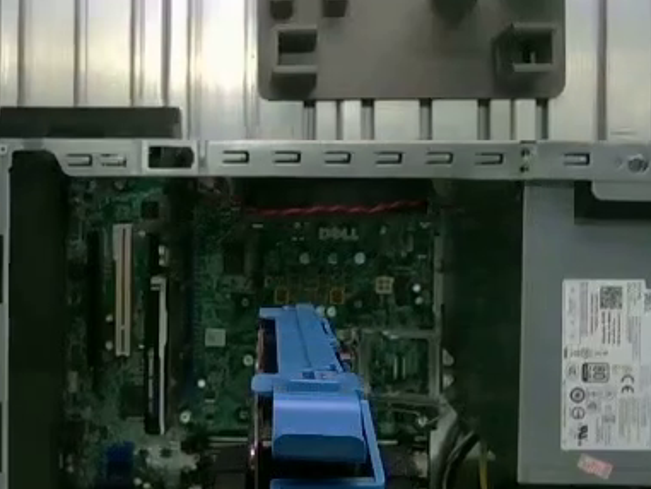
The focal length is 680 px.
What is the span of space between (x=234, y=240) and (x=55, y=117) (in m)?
0.162

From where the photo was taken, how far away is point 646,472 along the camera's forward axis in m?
0.325

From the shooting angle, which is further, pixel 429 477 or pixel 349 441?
pixel 429 477

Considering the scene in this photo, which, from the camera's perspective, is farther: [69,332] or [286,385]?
[69,332]

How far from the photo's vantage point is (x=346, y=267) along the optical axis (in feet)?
1.482

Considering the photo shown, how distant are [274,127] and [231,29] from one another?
0.242 ft

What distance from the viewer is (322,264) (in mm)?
451

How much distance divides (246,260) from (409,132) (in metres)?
0.142

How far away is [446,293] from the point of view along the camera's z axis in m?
0.454

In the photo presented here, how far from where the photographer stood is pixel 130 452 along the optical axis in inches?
17.58

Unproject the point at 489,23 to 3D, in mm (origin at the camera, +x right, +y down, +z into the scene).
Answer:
(111, -150, 465)

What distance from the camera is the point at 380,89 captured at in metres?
0.462

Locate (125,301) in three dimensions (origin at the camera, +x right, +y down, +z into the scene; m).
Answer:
(-0.130, 0.037, 0.433)

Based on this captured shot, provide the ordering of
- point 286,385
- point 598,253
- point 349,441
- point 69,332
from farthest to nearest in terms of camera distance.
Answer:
point 69,332 → point 598,253 → point 286,385 → point 349,441

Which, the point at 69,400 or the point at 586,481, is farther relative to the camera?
the point at 69,400

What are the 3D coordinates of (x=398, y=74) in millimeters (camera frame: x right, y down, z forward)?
(49, -115, 462)

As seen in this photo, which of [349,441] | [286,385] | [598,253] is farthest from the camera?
[598,253]

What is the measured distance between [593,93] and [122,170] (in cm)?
34.0

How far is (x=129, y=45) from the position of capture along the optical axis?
17.95 inches

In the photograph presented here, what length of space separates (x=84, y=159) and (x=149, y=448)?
0.238m

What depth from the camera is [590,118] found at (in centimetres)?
47.9

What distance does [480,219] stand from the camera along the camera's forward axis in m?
0.378

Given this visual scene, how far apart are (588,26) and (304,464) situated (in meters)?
0.435
